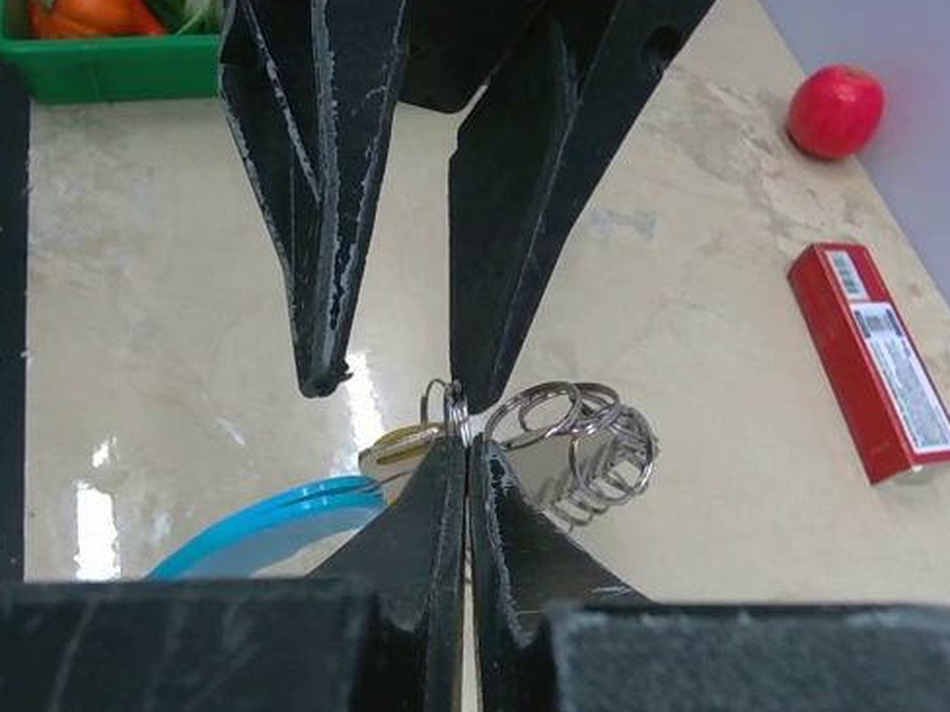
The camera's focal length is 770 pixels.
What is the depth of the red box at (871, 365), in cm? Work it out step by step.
Physical size ~ 18.8 cm
Opposite edges: (815, 244), (922, 474)
Size in pixels = sqrt((922 - 815)**2 + (474 - 244)**2) = 254 px
Distance = focal length * physical size / size in pixels = 770 * 18.8 / 254 = 57.0 cm
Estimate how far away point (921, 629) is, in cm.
3.3
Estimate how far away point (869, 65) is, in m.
0.691
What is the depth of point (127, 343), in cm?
49.2
